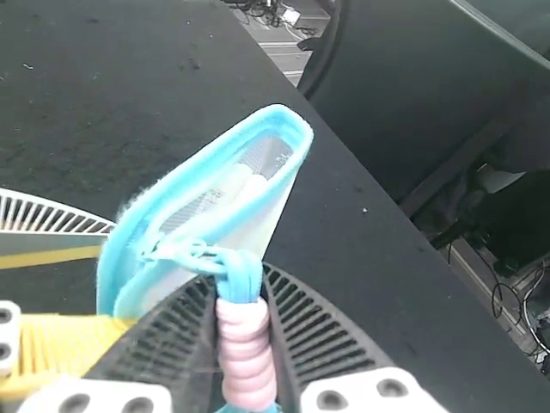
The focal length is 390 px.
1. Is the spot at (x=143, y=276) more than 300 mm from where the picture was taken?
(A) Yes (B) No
(B) No
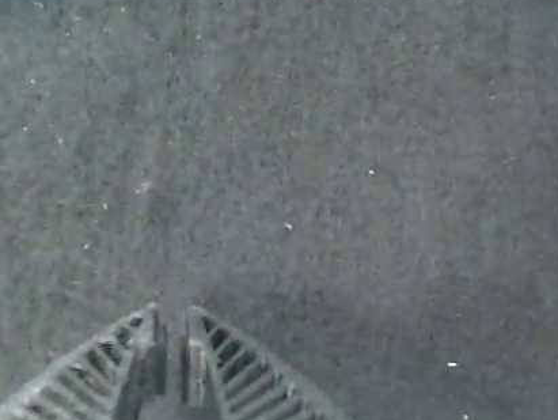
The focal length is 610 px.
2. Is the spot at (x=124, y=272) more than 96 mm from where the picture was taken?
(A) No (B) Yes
(B) Yes
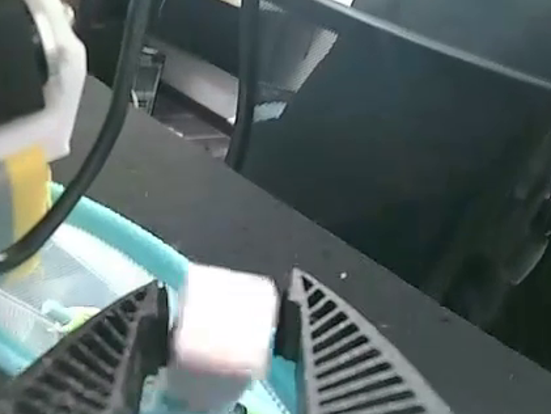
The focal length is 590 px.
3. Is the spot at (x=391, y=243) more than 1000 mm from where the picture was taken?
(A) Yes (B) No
(B) No
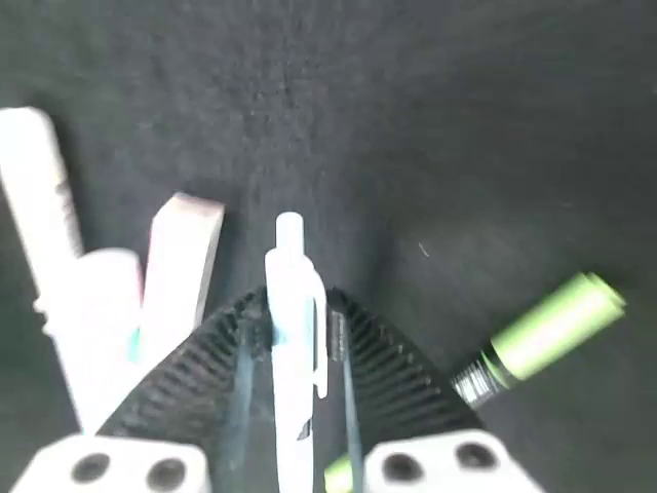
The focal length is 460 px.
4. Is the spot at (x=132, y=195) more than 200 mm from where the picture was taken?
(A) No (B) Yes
(A) No
